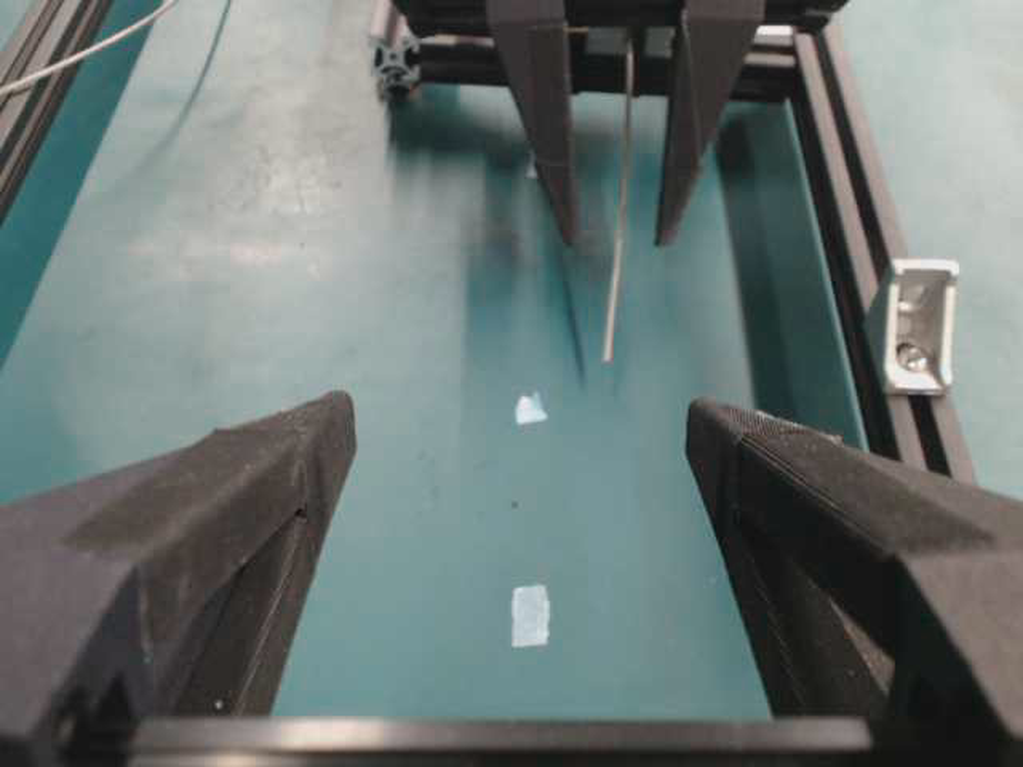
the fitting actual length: 39 millimetres
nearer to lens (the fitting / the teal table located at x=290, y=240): The fitting
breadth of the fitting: 24 millimetres
